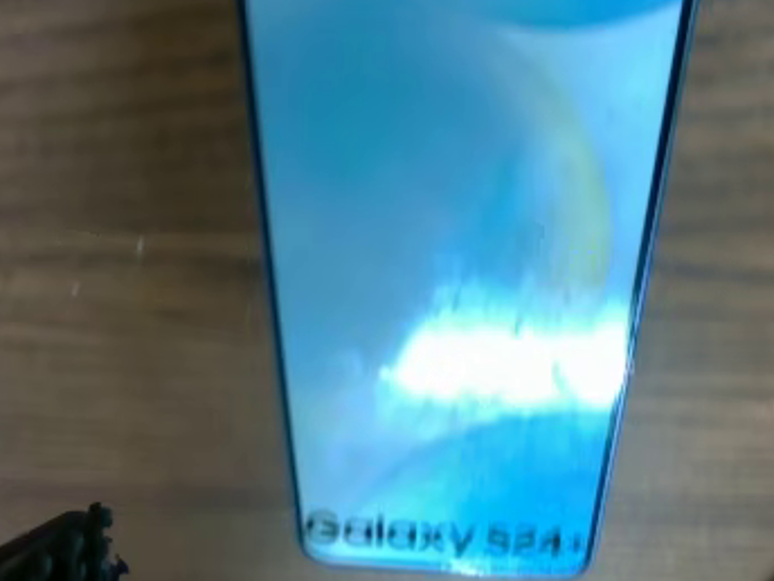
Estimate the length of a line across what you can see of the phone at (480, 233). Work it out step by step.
True size ≈ 7.4 cm
Edge pixels: (266, 233), (653, 233)
Size in the image = 653 - 266 = 387 px
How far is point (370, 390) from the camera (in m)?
0.161
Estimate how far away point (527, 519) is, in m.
0.178
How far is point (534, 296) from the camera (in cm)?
14.7
